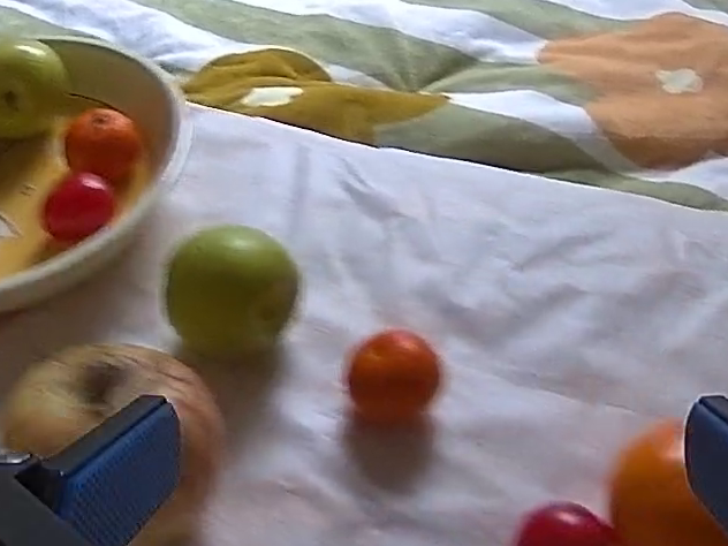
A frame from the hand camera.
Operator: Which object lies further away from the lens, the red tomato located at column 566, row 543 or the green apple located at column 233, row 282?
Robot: The green apple
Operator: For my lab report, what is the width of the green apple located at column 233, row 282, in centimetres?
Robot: 5.0cm
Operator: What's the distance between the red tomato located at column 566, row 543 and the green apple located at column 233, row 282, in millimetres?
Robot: 149mm
